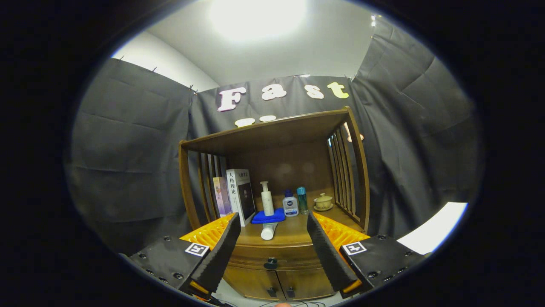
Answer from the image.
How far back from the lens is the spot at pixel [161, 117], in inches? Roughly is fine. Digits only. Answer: 32
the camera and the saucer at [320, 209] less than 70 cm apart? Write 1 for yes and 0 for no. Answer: 1
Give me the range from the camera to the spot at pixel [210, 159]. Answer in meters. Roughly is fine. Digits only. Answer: 0.58
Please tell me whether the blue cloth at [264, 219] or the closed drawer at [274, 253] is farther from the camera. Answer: blue cloth
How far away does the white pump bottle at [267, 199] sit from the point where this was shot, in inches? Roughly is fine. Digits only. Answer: 23
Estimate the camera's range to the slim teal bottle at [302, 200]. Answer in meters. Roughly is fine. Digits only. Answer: 0.57
